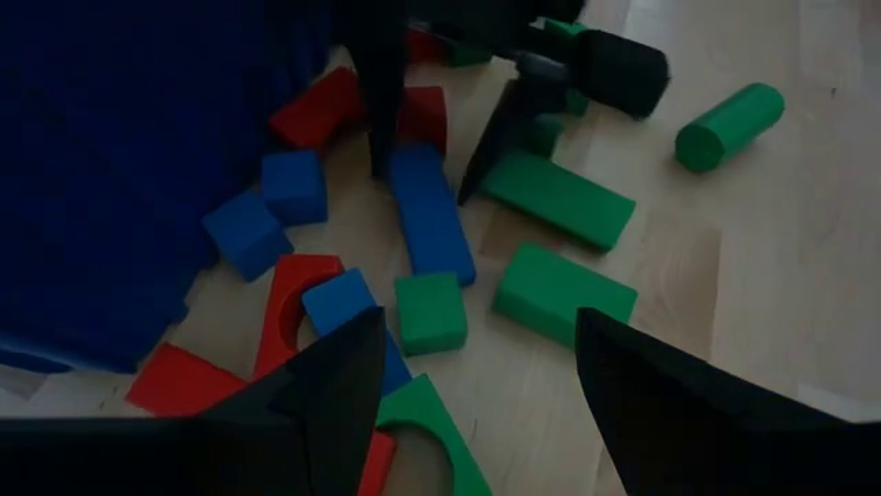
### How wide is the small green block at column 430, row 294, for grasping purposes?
Roughly 29 mm.

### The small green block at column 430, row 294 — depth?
Roughly 205 mm.

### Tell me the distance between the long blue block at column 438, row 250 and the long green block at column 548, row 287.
Roughly 59 mm.

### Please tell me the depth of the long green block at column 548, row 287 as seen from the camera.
Roughly 207 mm.

